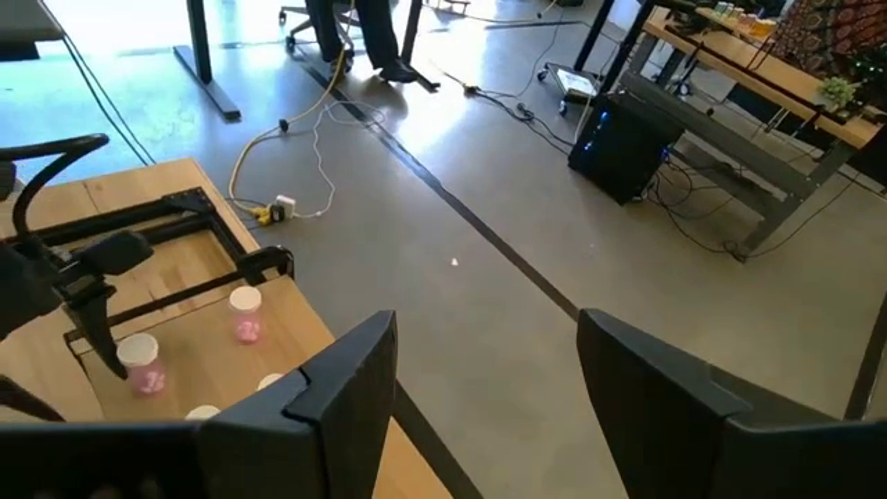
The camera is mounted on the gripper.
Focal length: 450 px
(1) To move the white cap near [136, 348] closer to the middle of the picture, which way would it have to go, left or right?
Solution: right
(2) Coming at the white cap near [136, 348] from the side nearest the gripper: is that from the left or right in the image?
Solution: right
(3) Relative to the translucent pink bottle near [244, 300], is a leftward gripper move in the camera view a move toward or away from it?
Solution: toward
